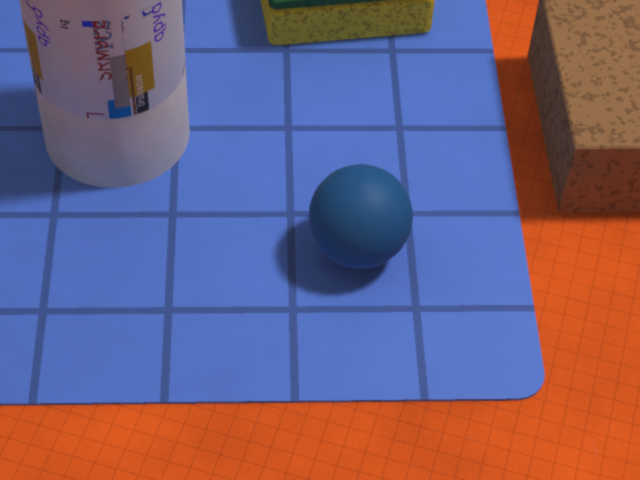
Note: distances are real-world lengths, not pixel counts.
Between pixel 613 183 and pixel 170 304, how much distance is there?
0.180 meters

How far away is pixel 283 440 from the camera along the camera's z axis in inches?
19.24

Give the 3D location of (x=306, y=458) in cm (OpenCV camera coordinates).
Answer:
(-0.5, 7.7, 48.4)

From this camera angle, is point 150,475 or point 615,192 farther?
point 615,192

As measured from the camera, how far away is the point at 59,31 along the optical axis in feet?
1.621

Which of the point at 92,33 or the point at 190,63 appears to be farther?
the point at 190,63

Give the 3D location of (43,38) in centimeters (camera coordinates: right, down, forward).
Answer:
(-10.1, -7.3, 50.2)

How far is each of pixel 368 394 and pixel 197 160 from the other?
131 millimetres

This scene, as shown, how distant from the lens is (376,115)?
588mm

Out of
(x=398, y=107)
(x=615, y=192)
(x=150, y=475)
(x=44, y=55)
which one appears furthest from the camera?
(x=398, y=107)

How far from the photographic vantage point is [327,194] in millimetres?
513

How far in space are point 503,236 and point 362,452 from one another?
0.374 feet

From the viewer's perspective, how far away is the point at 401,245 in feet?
1.707

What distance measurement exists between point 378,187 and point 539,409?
0.328 ft

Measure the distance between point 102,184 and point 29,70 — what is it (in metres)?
0.076

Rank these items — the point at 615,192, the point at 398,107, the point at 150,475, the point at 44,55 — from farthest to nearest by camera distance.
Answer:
the point at 398,107
the point at 615,192
the point at 44,55
the point at 150,475

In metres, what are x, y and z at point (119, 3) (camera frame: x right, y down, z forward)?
(-0.070, -0.083, 0.483)

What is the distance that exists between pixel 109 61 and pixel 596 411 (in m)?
0.218

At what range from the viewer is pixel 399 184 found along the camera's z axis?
1.706 ft

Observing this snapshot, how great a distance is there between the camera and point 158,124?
54.0 centimetres

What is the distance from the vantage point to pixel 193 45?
611 millimetres

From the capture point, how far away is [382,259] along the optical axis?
1.702 feet
